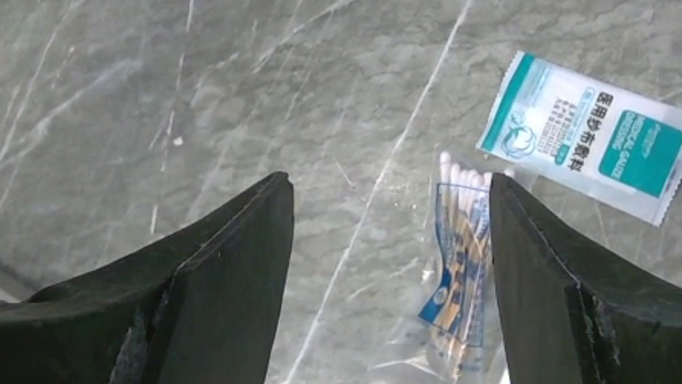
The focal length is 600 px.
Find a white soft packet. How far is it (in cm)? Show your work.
Pixel: (610, 144)
Edge pixels: (568, 187), (610, 86)
Span in the image = sqrt((610 - 568)^2 + (187 - 86)^2) = 109 px
Real span: about 5.6 cm
Depth = focal length * real span / span in the image = 600 * 5.6 / 109 = 30.8 cm
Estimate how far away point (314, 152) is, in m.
0.357
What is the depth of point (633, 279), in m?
0.083
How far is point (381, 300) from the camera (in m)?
0.323
